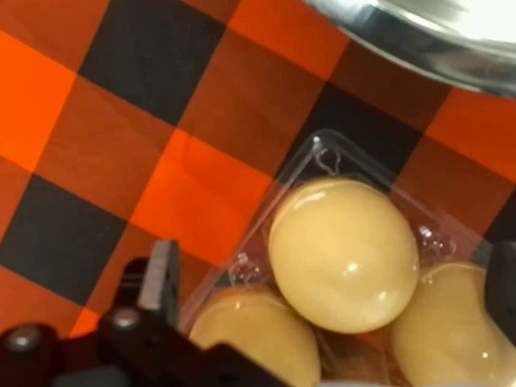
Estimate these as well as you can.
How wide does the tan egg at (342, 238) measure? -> 43 millimetres
